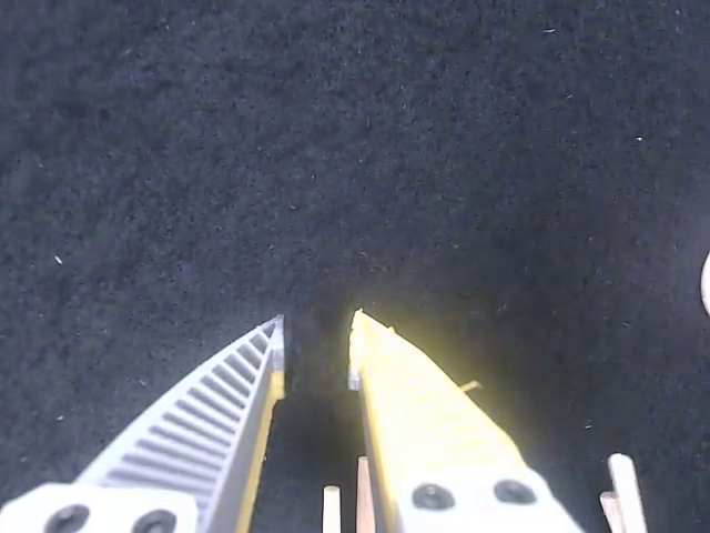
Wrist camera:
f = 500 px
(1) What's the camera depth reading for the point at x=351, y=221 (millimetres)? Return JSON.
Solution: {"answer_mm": 152}
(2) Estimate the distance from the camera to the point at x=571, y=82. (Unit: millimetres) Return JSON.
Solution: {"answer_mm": 167}
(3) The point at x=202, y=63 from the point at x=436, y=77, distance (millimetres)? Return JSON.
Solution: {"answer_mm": 71}
